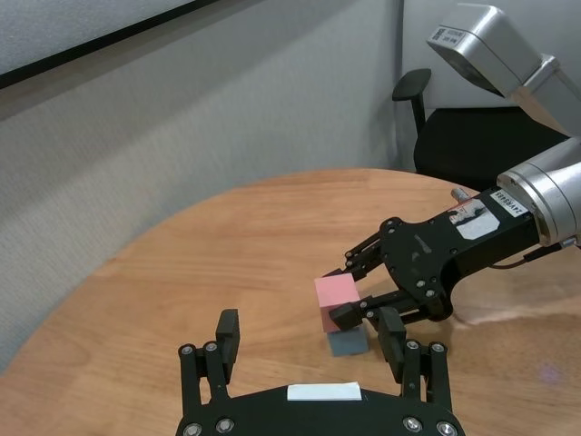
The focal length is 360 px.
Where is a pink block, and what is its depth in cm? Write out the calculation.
Location: (336, 290)
Edges: (319, 306), (359, 298)
Size in pixels = sqrt((359 - 319)^2 + (306 - 298)^2) = 41 px
Physical size ≈ 2.9 cm
Depth = focal length * physical size / size in pixels = 360 * 2.9 / 41 = 25.5 cm
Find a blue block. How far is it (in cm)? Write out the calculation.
Location: (349, 342)
Edges: (331, 347), (367, 337)
Size in pixels = sqrt((367 - 331)^2 + (347 - 337)^2) = 37 px
Physical size ≈ 3.0 cm
Depth = focal length * physical size / size in pixels = 360 * 3.0 / 37 = 29.2 cm
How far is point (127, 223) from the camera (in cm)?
51.8
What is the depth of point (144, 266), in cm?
46.5
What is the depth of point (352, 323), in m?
0.258
